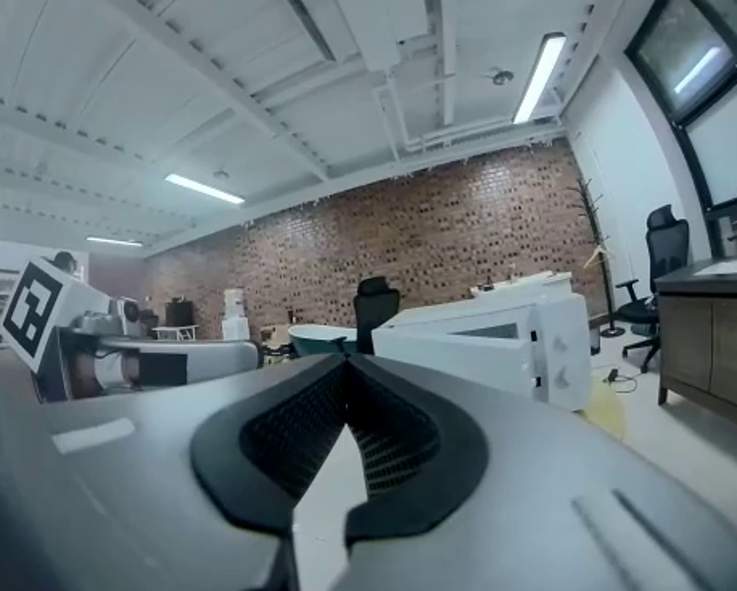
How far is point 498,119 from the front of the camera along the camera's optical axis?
2.135 m

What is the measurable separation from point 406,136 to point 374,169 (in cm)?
81.6

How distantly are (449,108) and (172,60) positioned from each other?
251.4 cm

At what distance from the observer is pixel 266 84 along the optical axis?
1488mm

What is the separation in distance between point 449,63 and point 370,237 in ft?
7.083

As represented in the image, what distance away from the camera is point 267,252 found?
141.41 inches

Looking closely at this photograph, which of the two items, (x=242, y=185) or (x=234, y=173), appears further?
(x=242, y=185)

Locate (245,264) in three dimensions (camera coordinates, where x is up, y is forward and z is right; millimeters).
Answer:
(452, 3725, -2035)

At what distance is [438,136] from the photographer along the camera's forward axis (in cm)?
241.0

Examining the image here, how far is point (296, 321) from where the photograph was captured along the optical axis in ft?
11.495

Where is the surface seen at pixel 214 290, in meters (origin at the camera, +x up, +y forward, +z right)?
(-0.004, 3.963, -2.762)

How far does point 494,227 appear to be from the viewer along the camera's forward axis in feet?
8.859

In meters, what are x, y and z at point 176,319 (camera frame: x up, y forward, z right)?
(-0.600, 3.854, -3.540)

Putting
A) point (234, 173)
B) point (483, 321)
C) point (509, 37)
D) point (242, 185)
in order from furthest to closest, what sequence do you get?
point (242, 185) → point (234, 173) → point (509, 37) → point (483, 321)

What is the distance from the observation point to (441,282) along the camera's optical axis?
2943 millimetres

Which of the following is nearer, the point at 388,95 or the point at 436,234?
the point at 388,95

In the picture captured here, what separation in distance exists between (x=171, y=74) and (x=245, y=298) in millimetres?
3263

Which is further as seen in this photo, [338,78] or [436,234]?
[436,234]

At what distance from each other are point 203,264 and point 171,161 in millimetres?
2281

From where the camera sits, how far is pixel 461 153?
2631mm

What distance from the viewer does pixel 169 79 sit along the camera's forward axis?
3.567ft

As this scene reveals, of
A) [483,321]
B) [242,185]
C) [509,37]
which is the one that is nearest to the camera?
[483,321]

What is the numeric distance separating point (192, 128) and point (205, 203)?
80.03 inches
